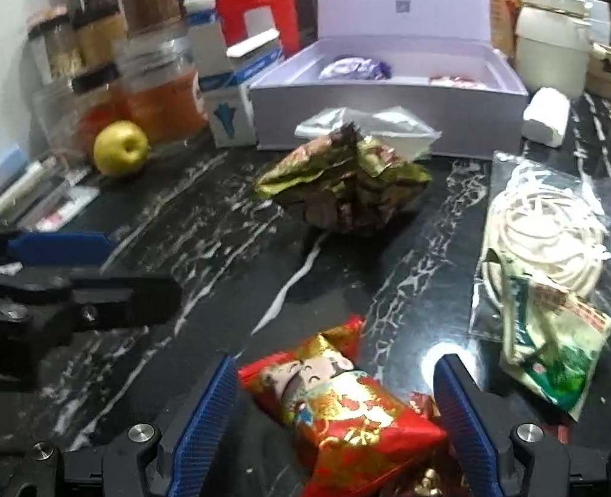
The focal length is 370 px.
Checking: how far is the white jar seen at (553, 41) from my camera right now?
Maybe 30.1 cm.
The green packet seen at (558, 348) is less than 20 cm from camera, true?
Yes.
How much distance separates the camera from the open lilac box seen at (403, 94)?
I'd estimate 24.9 cm.
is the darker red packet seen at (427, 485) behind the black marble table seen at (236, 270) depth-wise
No.
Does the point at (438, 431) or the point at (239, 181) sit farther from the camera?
The point at (239, 181), it's more distant.
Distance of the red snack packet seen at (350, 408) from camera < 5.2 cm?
No.
